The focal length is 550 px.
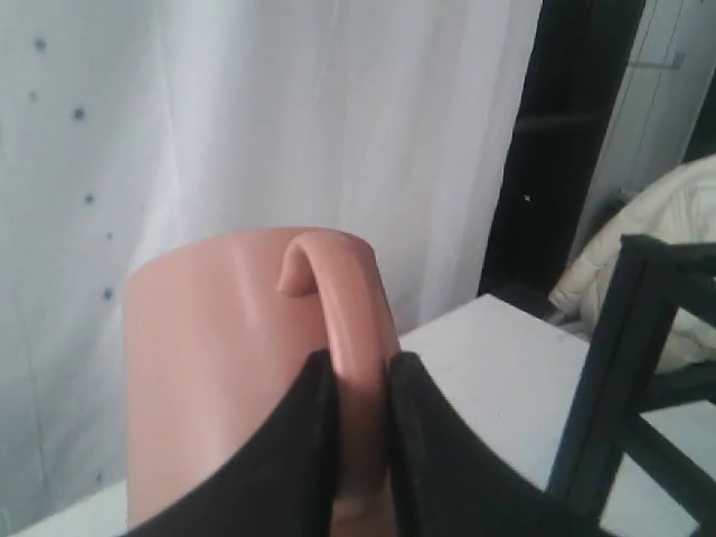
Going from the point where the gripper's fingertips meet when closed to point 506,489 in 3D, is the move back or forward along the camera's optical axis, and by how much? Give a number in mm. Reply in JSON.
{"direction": "back", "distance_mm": 51}

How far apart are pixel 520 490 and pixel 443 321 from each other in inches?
31.78

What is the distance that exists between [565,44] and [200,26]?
4.282ft

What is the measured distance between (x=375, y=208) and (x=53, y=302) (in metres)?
0.460

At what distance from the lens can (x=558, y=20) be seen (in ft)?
4.986

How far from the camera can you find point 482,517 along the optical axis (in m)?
0.062

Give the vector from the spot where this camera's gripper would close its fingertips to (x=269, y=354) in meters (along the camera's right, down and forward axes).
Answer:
(-0.021, -0.007, 0.003)

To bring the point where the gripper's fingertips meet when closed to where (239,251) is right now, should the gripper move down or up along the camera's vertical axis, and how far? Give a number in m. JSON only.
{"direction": "up", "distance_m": 0.030}

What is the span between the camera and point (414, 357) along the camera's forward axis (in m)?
0.112

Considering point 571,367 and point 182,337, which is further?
point 571,367

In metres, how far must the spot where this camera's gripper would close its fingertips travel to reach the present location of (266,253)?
0.041

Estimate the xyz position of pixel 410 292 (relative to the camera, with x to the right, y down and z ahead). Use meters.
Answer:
(0.097, 0.088, 0.989)

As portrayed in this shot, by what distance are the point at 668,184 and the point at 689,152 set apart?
1534 mm

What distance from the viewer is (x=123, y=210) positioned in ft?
1.889

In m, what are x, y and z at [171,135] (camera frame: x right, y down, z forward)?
(-0.195, -0.114, 0.584)

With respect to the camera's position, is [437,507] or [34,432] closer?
[437,507]

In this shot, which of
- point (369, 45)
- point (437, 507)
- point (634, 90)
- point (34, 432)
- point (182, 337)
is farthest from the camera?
point (634, 90)

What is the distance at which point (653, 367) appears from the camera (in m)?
0.198

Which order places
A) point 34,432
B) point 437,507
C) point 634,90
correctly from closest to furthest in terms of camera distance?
1. point 437,507
2. point 34,432
3. point 634,90

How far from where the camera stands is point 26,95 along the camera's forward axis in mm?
482

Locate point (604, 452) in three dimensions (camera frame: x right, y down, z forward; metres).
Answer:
(0.093, 0.078, 0.207)

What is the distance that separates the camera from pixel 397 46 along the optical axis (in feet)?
2.542

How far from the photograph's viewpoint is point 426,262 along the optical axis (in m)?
0.995

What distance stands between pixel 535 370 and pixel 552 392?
1.72 inches

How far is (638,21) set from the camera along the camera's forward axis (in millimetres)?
1721

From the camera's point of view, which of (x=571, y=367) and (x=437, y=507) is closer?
(x=437, y=507)

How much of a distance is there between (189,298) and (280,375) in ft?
0.106
